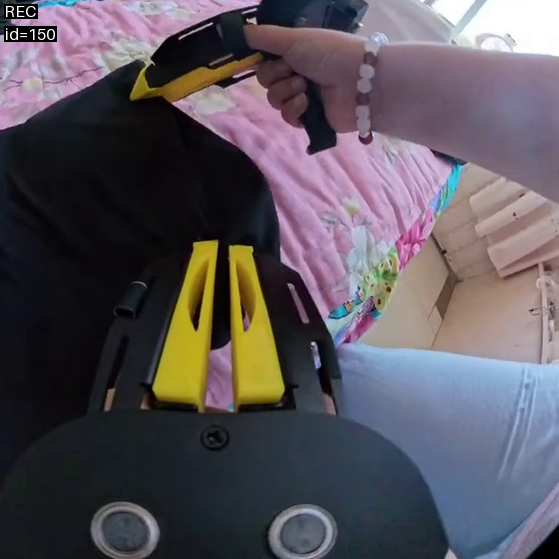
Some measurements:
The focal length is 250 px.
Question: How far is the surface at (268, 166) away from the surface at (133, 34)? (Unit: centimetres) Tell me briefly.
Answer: Estimated: 49.0 cm.

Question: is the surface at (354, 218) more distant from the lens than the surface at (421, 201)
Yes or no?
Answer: no

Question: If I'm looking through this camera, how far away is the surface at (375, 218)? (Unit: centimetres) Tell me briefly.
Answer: It's about 47.3 cm away.

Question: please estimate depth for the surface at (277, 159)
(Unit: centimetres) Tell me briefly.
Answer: 38.4 cm or so.

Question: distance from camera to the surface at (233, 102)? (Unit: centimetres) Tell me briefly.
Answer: Its depth is about 38.1 cm.

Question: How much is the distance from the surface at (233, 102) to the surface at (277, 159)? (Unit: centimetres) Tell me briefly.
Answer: It comes to 14.8 cm.

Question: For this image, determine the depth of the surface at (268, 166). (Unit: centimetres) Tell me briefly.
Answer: Around 37.2 cm.

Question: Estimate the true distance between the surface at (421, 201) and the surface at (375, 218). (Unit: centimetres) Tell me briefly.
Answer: I'd say 26.8 cm.

